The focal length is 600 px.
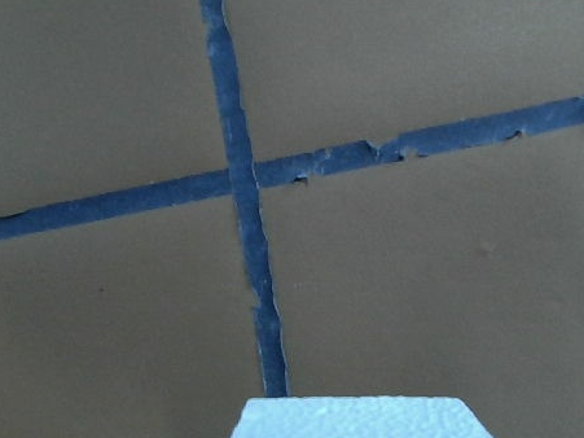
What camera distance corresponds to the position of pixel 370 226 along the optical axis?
21.2 centimetres

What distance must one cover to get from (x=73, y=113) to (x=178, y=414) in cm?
12.2

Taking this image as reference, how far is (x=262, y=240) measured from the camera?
0.718ft

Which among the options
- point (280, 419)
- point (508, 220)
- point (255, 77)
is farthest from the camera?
point (255, 77)

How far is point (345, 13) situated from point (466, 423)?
16.2 centimetres

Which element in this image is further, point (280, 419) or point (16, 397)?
point (16, 397)

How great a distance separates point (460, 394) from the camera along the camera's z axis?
0.202m

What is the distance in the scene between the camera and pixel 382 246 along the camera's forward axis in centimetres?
21.1

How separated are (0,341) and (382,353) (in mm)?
148

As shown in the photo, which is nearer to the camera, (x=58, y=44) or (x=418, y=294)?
(x=418, y=294)

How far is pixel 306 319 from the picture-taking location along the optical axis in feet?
0.700

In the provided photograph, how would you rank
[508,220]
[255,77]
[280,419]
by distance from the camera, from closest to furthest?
1. [280,419]
2. [508,220]
3. [255,77]

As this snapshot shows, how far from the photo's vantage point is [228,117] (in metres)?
0.225

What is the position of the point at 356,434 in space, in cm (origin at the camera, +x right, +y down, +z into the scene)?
(1.1, 3.6, 9.9)

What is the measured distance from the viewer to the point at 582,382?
0.641 ft

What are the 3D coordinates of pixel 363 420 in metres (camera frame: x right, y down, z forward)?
(0.013, 0.036, 0.105)

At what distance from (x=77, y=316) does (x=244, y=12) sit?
0.131 meters

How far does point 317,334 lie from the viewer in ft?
0.696

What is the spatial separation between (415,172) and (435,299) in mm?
45

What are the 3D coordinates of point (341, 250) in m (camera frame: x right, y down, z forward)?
(0.018, 0.011, 0.213)

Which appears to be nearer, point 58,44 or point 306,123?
point 306,123

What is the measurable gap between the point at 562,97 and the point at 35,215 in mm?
199

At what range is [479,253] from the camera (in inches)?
8.07
